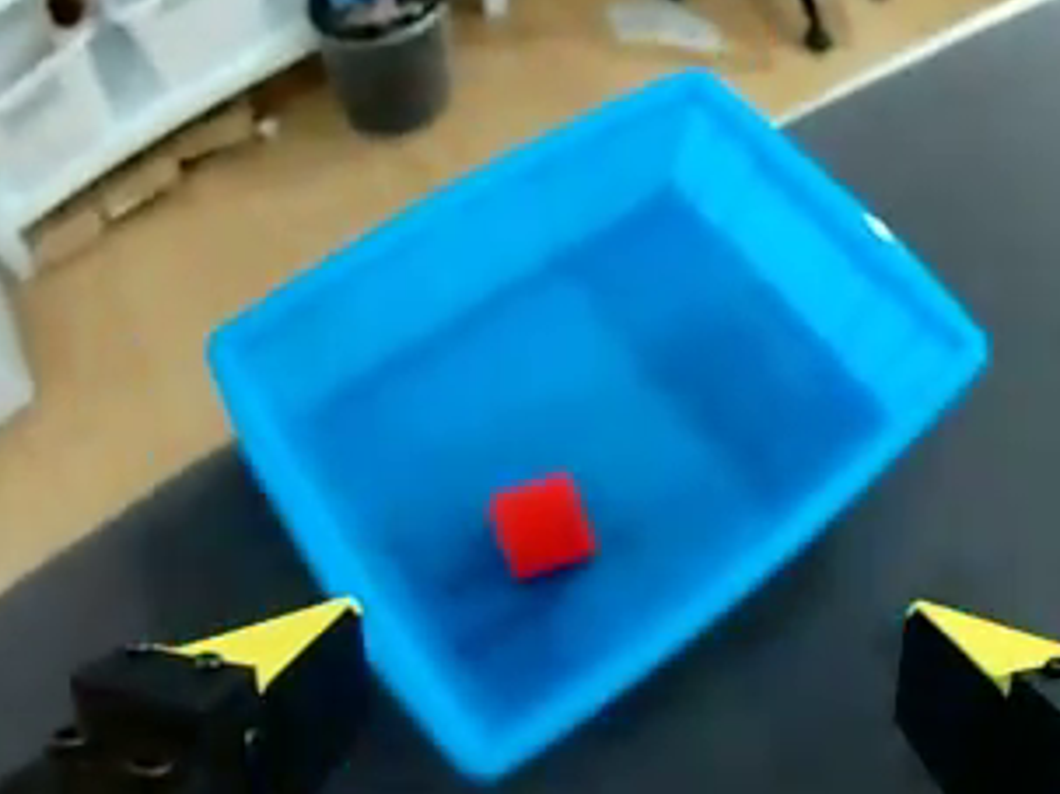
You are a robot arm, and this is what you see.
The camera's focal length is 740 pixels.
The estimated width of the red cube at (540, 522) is 3 cm.
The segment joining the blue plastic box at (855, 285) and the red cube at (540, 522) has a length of 15 cm.
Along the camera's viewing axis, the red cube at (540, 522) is 24 cm out.
